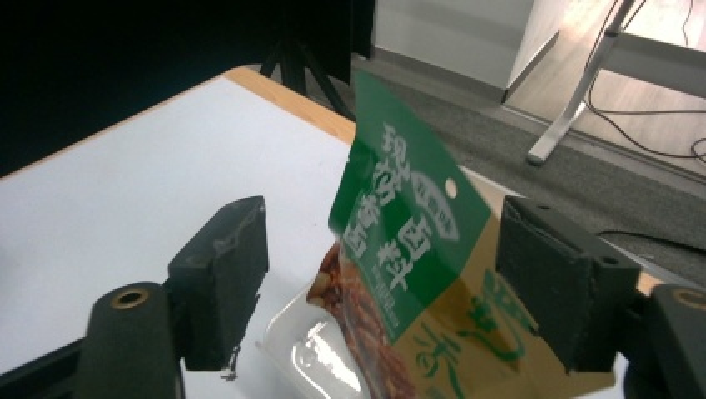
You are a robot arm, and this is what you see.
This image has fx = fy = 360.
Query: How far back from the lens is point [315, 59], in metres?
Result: 1.477 m
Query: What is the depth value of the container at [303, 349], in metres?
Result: 0.319 m
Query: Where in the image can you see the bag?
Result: [400, 250]
